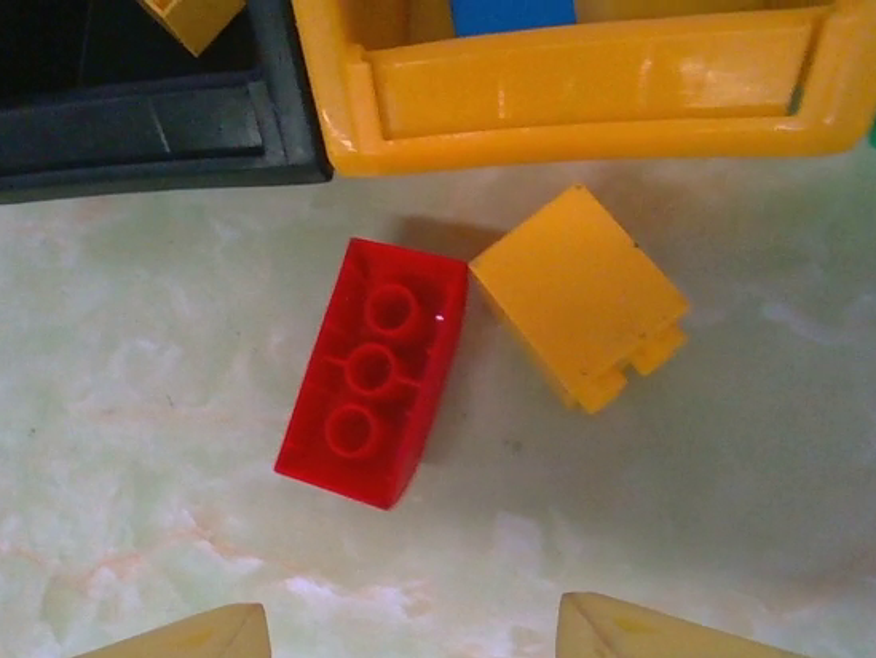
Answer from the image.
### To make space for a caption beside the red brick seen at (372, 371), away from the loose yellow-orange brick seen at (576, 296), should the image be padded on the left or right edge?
Left.

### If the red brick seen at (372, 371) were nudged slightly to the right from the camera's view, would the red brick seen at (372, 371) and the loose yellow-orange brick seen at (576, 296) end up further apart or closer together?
Closer together.

